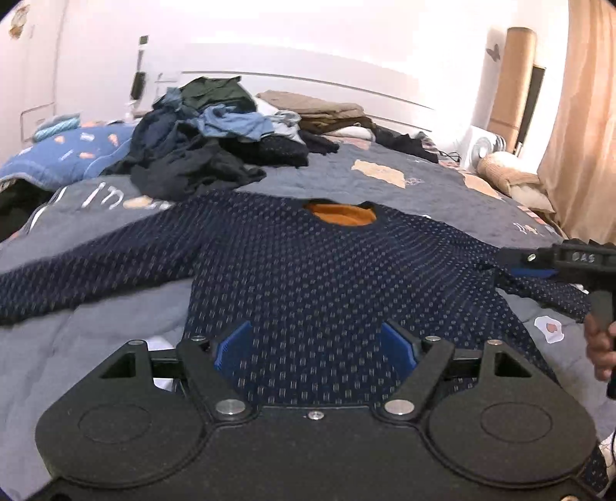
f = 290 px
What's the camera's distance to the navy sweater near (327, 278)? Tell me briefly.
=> Its depth is about 34.5 cm.
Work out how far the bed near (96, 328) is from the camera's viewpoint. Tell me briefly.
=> It's 22.7 cm away.
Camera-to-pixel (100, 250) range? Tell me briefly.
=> 30.3 cm from the camera.
